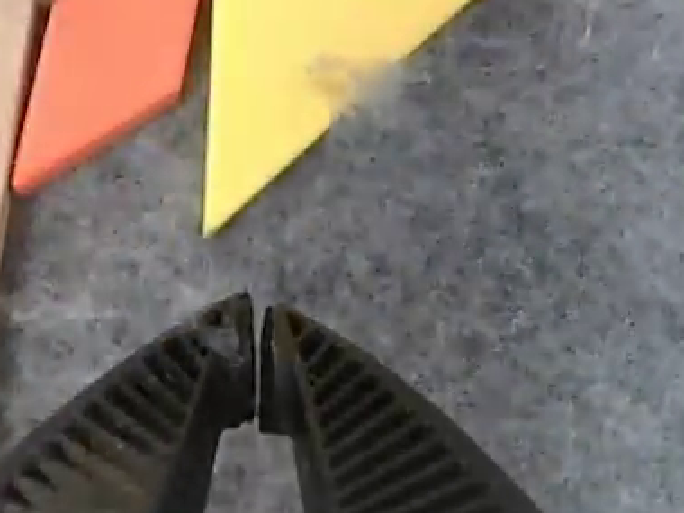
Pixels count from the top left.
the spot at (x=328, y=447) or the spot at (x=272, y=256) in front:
The spot at (x=328, y=447).
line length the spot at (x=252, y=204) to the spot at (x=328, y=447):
65 mm.
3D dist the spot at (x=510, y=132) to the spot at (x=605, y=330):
45 mm.
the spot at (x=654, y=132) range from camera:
180 mm.
